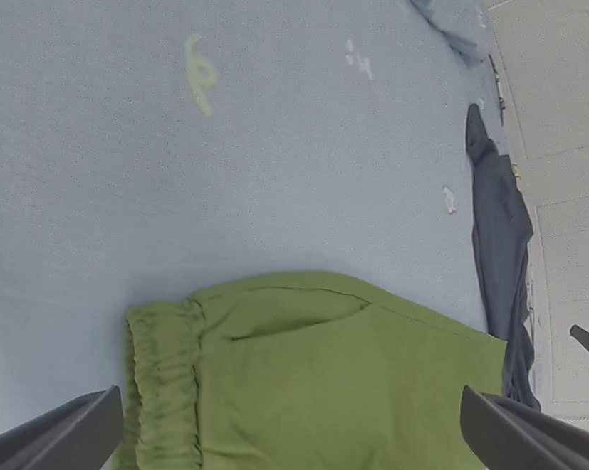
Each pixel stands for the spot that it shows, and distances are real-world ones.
The distance from point (94, 437) to point (360, 352) is 18.7cm.
From the lens, point (342, 253) is about 27.0cm away.
How much farther point (441, 231) is than point (424, 335) from the camera: 10.7cm.
